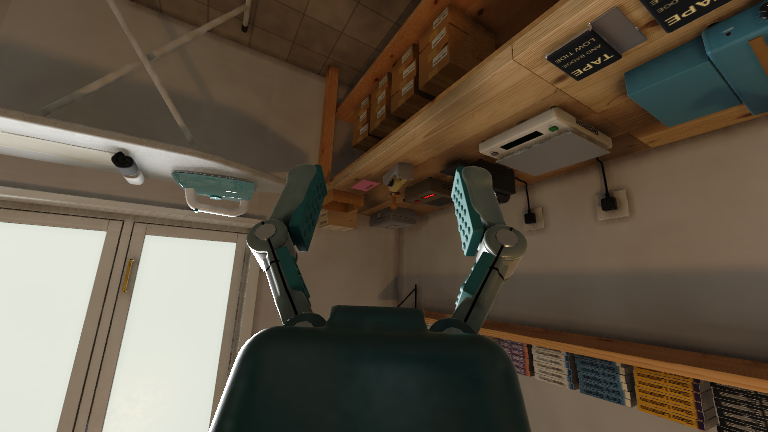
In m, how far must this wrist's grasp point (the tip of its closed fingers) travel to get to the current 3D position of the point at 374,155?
0.864

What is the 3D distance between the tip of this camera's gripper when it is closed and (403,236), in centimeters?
176.9

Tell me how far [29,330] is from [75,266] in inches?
9.99

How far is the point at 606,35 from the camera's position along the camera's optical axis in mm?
466

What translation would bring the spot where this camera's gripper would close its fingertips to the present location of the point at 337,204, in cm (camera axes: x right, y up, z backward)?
(-23.8, 4.7, -135.9)

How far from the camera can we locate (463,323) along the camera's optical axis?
0.236ft

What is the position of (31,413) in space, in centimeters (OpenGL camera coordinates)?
(-128.3, -71.9, -106.2)

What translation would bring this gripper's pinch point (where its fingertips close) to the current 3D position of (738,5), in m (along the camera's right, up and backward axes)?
(0.501, 0.287, -0.294)

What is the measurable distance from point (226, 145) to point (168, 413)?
123.5 cm

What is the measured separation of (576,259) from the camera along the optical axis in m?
0.974

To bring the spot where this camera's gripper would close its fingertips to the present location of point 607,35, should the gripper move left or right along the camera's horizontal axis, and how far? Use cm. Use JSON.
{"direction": "right", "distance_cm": 35.6}

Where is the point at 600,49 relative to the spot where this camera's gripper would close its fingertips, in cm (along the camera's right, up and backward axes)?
(35.5, 26.3, -36.0)

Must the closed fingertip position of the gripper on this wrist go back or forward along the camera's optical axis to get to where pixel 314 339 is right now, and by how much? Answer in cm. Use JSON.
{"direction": "back", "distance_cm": 6.1}

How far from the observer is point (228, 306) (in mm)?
1421

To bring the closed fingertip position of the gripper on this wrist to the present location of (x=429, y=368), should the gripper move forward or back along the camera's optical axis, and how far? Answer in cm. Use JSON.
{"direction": "back", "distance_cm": 6.6}

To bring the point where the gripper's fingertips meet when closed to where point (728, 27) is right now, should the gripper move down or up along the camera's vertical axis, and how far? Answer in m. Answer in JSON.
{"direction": "up", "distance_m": 0.262}

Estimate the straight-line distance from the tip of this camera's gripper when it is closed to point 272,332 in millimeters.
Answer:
73

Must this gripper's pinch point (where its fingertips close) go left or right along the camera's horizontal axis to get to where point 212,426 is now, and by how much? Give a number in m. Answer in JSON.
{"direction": "left", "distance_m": 0.031}

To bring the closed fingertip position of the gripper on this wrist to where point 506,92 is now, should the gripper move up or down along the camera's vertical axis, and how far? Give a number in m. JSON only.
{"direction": "up", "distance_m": 0.249}

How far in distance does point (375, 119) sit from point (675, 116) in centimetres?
106.1
